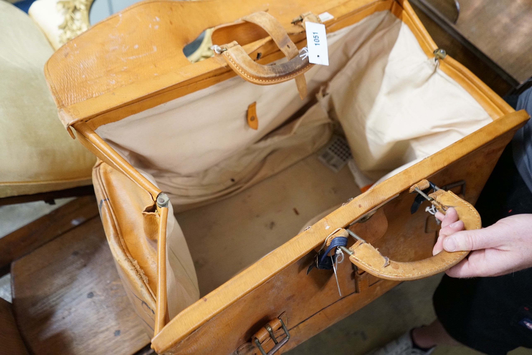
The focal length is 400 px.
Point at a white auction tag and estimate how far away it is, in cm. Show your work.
Position in the image: (317, 44)
Opposite edges: (313, 22), (321, 64)
Apparent span = √((321 - 313)² + (64 - 22)²) = 43 px
Real span ≈ 5.0 cm
Distance from the camera = focal length · real span / apparent span = 400 · 5.0 / 43 = 46.5 cm
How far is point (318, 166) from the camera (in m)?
0.686
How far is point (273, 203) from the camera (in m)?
0.646
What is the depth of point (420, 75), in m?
0.531
